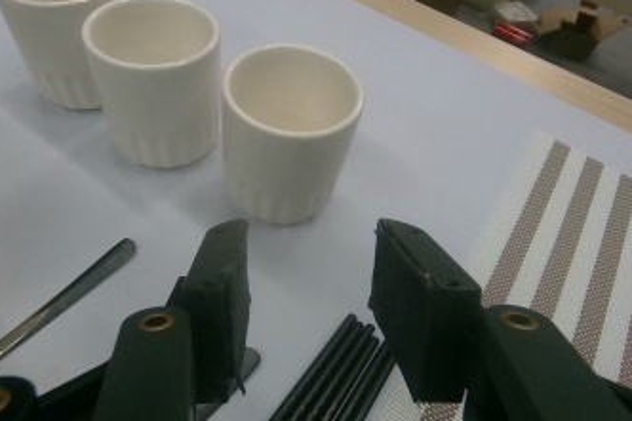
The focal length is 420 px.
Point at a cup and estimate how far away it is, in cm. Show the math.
Location: (292, 88)
Edges: (293, 46), (293, 221)
Size in the image = 221 - 46 = 175 px
Real size ≈ 8.4 cm
Depth = focal length · real size / size in the image = 420 · 8.4 / 175 = 20.2 cm
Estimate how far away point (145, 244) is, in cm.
20.5
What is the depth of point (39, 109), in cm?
25.1
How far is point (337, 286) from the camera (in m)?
0.203
